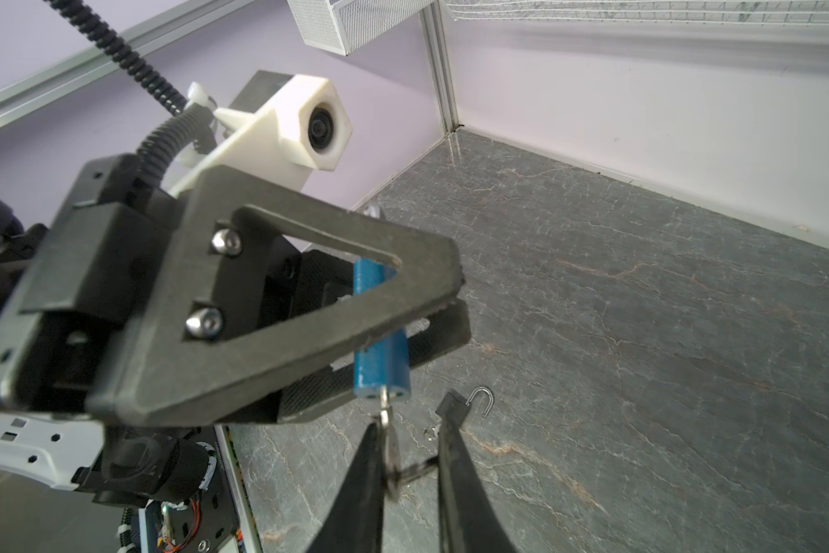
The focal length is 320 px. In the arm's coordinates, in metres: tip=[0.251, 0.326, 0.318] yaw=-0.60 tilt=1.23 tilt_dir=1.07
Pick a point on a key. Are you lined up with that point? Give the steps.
Key: at (388, 430)
Spot straight below the gripper: (496, 534)
Error right in the picture ≈ -0.003 m
Error up in the picture ≈ 0.001 m
Picture right, in the arm's axes = (cos(yaw), sin(yaw)) = (cos(-0.60), sin(-0.60)) = (0.825, -0.565)
Picture up, in the arm's axes = (-sin(yaw), cos(yaw)) = (0.565, 0.825)
Move = error right × picture right + error up × picture up = -0.003 × (0.825, -0.565) + 0.001 × (0.565, 0.825) = (-0.002, 0.003) m
Target = tip + move = (0.251, 0.326) + (-0.002, 0.003) = (0.249, 0.329) m
Distance to move = √((-0.002)² + 0.003²) = 0.004 m
Lined up (within 0.02 m)? 0.004 < 0.02, so yes
